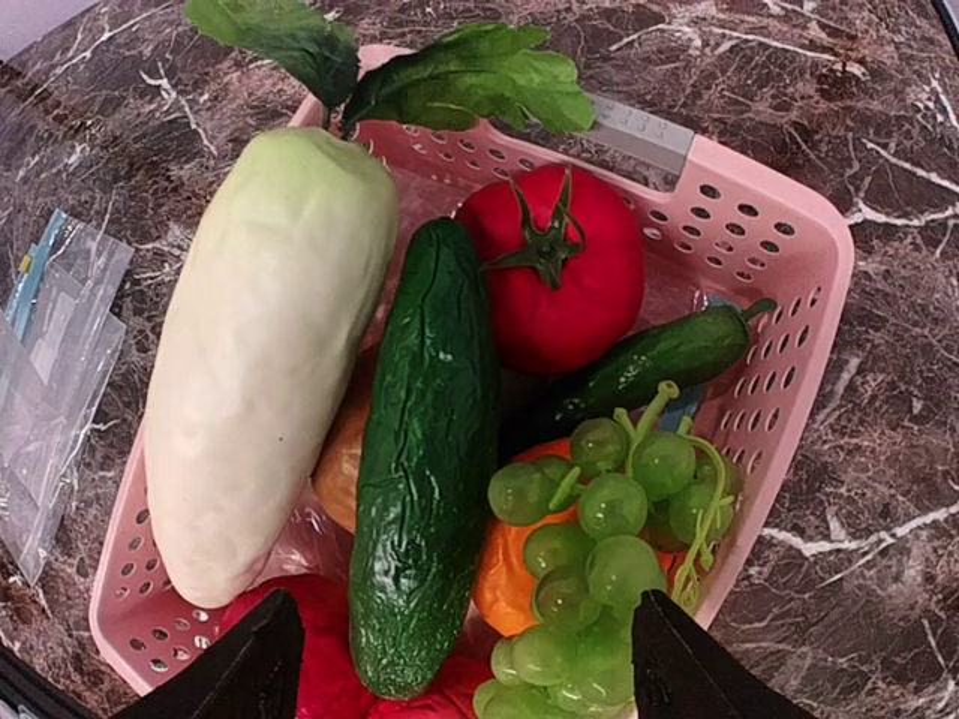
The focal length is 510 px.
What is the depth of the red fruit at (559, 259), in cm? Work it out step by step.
Real span ≈ 7.2 cm
Edge pixels: (532, 171), (591, 362)
Apparent span = √((591 - 532)² + (362 - 171)²) = 200 px
Depth = focal length × real span / apparent span = 510 × 7.2 / 200 = 18.4 cm
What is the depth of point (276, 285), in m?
0.135
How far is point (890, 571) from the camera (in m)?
0.179
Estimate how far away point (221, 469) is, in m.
0.148
